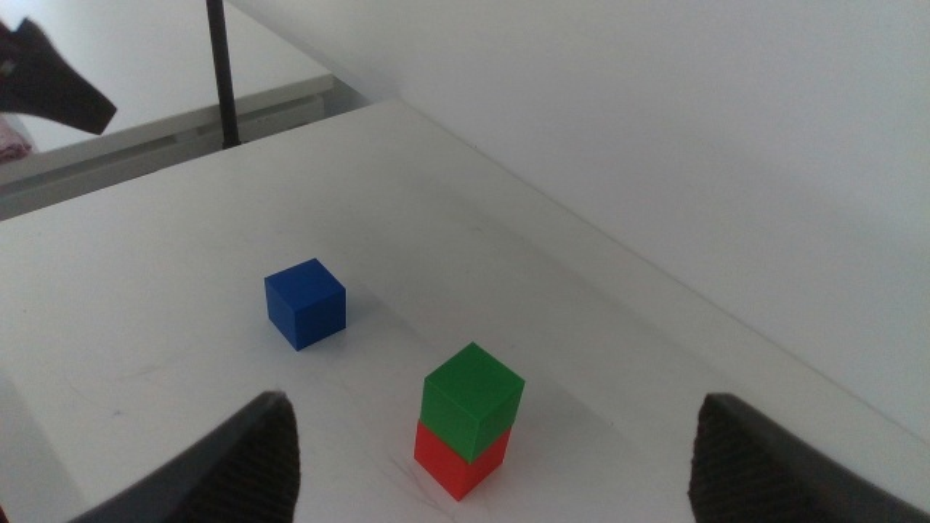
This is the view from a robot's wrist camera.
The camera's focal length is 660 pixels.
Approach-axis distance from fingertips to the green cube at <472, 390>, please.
Still 29 centimetres.

